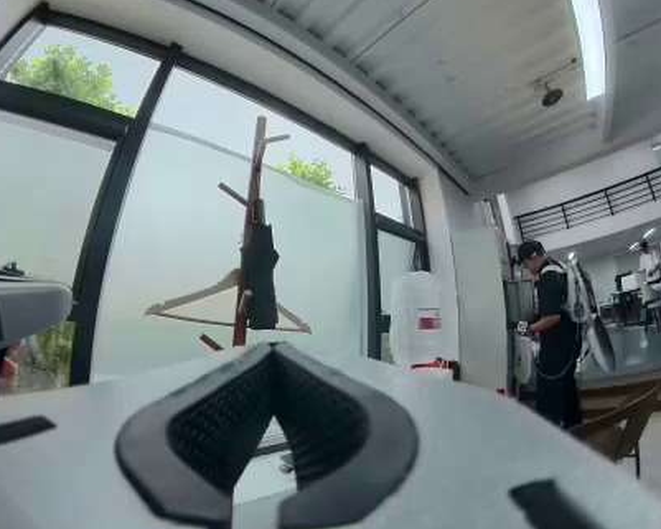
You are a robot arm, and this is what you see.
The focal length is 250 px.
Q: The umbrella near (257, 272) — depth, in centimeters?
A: Approximately 55.3 cm
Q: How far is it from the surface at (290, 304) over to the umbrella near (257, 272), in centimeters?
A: Approximately 89.3 cm
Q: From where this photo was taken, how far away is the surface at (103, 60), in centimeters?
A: Approximately 73.2 cm
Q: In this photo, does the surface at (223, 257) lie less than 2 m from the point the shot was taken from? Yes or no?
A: Yes
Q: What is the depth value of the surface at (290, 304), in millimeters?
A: Approximately 1420 mm
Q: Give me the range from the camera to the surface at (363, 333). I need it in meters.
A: Approximately 1.805 m
